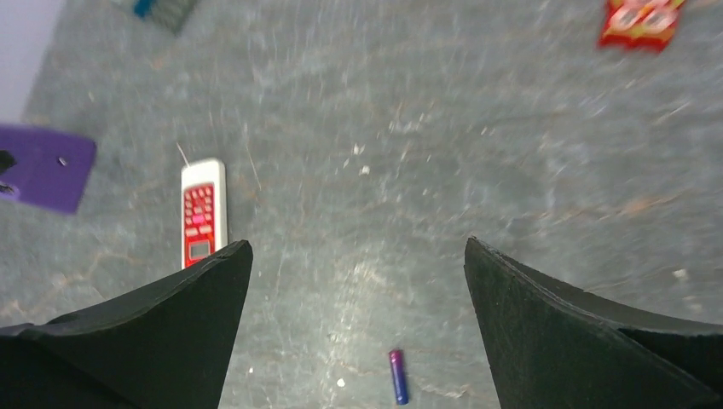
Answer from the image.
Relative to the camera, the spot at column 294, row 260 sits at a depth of 14.9 inches.
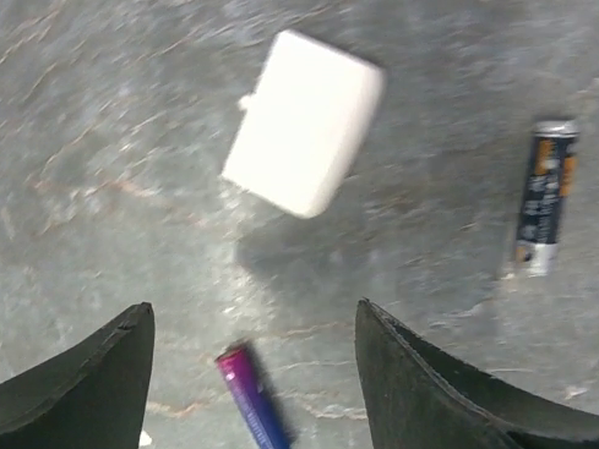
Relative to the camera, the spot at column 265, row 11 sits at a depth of 6.5 inches.
